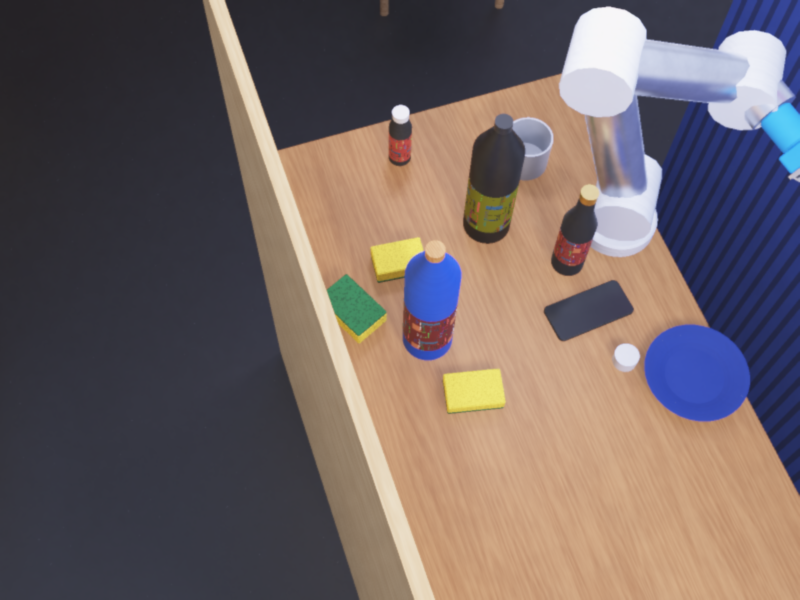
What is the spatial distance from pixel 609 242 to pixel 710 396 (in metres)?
0.324

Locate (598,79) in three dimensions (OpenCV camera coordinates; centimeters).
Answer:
(28.9, -32.0, 147.4)

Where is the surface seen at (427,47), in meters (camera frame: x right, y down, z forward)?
(0.088, -0.811, 3.255)

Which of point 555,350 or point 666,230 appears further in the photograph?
point 666,230

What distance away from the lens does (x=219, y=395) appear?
2.704 metres

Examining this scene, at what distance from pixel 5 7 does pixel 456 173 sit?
208.1 centimetres

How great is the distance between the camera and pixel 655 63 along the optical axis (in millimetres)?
1523

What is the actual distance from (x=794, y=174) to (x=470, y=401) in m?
0.648

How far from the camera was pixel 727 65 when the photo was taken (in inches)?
63.02

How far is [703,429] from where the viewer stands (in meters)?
1.706

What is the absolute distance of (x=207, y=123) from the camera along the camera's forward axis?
10.192 feet

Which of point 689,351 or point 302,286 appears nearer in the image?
point 302,286

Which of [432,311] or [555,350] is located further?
[555,350]

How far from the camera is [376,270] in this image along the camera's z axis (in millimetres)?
1798

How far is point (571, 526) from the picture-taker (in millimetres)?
1628

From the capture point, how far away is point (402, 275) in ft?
5.963

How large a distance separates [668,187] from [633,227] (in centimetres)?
85.4
